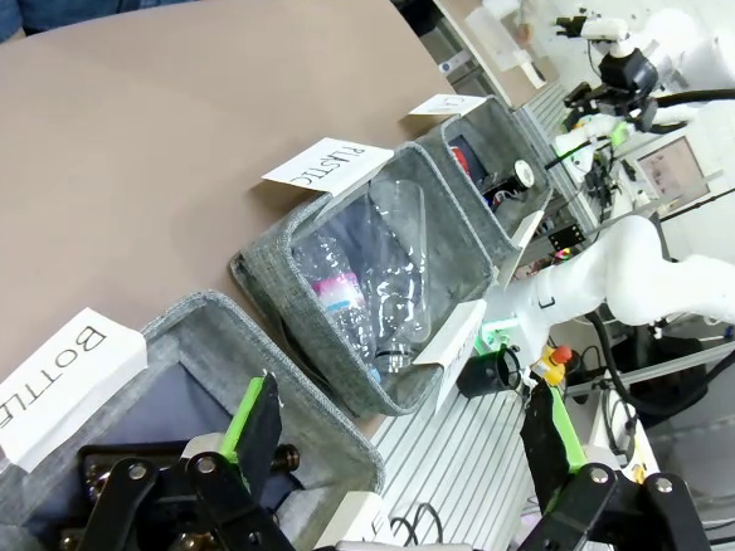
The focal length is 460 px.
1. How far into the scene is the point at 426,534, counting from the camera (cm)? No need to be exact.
67 centimeters or so.
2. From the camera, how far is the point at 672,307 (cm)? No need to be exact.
It's roughly 67 centimeters from the lens.
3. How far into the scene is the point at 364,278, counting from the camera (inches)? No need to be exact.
21 inches or so.
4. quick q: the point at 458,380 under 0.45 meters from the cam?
Nope.
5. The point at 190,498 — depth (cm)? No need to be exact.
The depth is 9 centimeters.
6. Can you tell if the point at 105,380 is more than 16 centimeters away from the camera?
Yep.
